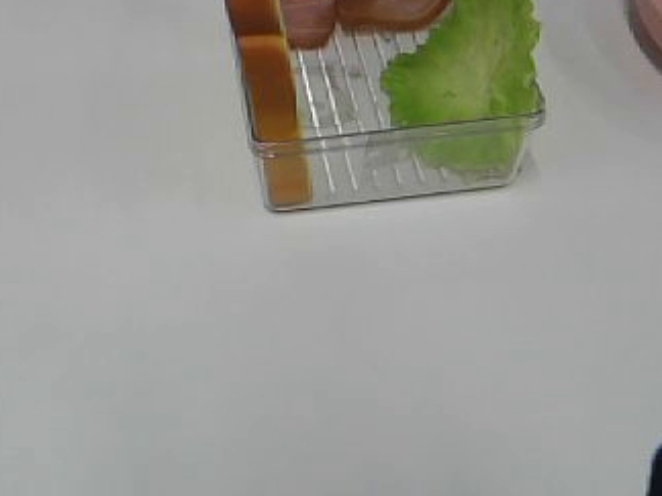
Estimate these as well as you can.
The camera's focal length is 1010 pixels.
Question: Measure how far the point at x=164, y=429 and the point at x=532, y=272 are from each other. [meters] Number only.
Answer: 0.18

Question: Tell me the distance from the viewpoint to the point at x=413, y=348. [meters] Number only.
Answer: 0.43

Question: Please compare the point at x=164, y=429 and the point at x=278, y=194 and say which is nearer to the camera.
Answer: point at x=164, y=429

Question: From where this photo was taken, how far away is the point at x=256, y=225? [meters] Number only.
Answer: 0.47

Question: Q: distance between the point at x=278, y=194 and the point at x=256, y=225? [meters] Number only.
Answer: 0.02

